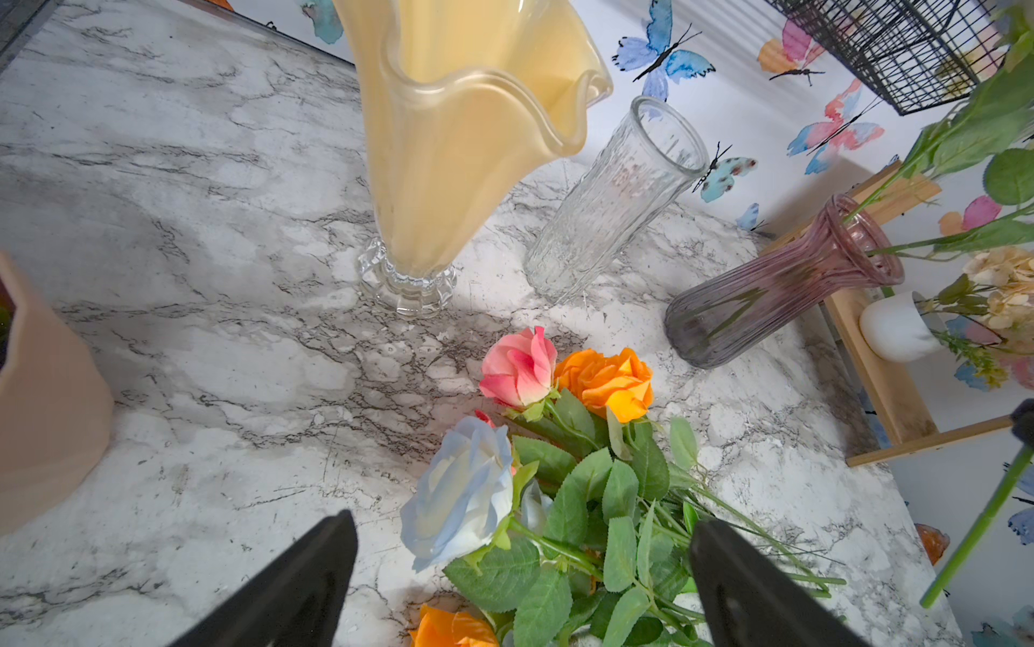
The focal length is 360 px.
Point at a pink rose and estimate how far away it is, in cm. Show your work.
Position in the image: (518, 365)
Endpoints: (484, 360), (553, 371)
Apparent size = √((553 − 484)² + (371 − 360)²) = 70 px
Real size ≈ 5.1 cm
Distance = focal length × real size / apparent size = 360 × 5.1 / 70 = 26.2 cm
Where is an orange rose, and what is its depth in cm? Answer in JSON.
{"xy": [608, 383], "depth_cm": 28.6}
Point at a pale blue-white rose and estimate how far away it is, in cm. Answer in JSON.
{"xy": [461, 502], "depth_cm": 18.3}
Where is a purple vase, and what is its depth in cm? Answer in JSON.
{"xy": [723, 315], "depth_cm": 41.3}
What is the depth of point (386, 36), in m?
0.14
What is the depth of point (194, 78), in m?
0.33
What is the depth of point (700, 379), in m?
0.47
